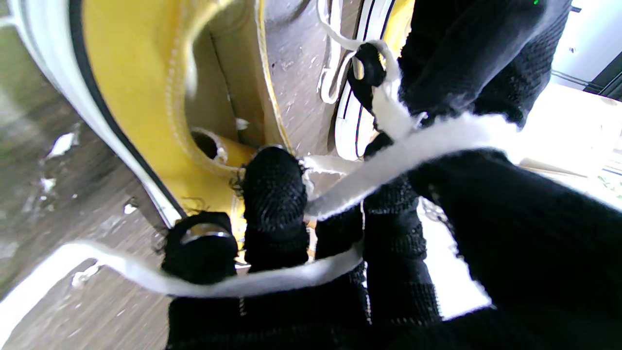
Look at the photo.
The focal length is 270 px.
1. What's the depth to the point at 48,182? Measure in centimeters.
Roughly 10.3 centimeters from the viewpoint.
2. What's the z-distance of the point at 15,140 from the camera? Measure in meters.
That's 0.088 meters.
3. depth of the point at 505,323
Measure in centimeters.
Roughly 4.7 centimeters from the viewpoint.
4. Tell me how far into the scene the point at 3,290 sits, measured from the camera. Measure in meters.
Its depth is about 0.103 meters.
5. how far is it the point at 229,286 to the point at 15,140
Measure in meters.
Best guess: 0.089 meters.
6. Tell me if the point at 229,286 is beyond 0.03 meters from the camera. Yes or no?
yes
